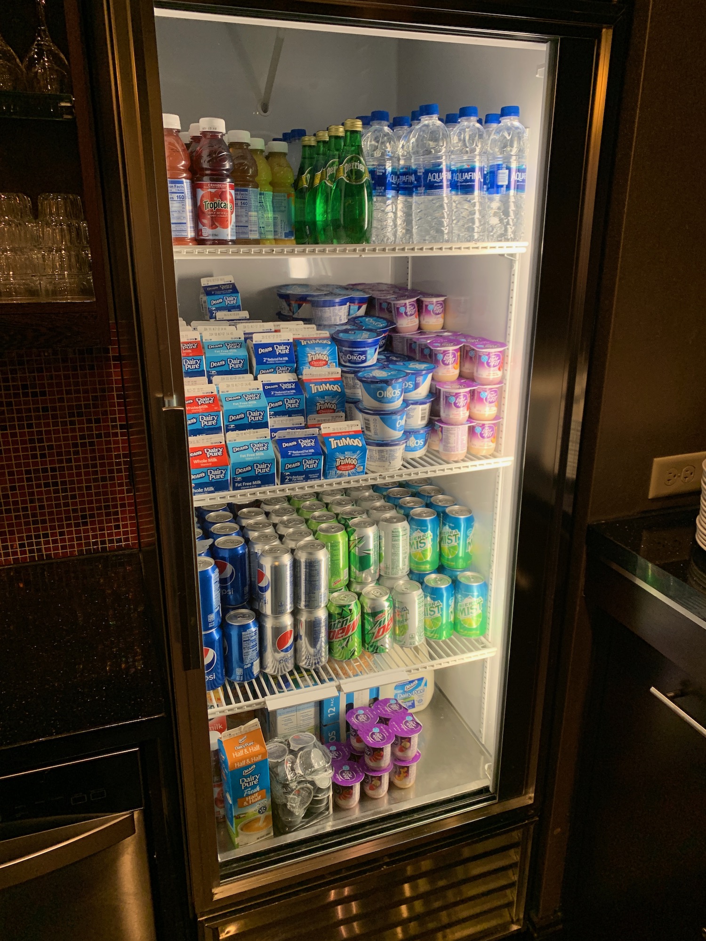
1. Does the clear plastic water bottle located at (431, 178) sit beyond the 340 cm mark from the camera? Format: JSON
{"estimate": false}
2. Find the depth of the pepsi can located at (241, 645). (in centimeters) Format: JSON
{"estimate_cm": 163.3}
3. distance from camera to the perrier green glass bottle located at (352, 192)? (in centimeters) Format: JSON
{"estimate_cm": 153.5}
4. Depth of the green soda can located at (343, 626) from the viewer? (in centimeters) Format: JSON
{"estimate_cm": 171.8}
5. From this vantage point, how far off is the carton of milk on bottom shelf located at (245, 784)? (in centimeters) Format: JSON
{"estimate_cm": 164.4}
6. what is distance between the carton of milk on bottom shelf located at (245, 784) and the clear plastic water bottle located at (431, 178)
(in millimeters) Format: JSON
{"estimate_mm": 1029}
